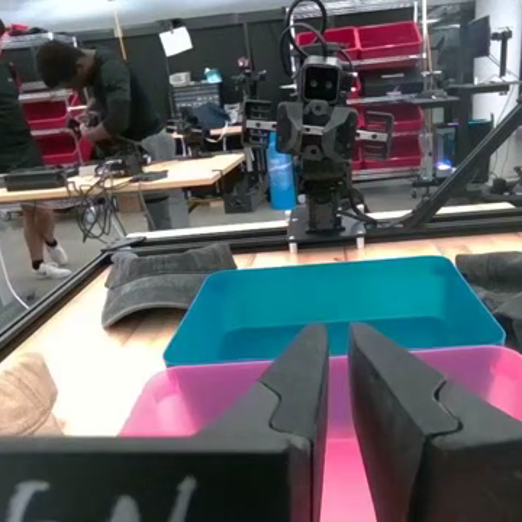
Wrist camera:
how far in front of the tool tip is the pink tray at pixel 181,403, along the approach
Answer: 19.4 cm
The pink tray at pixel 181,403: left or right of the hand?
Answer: Left
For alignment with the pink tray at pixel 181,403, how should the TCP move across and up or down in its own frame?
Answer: 9.6 cm left / 15.9 cm down
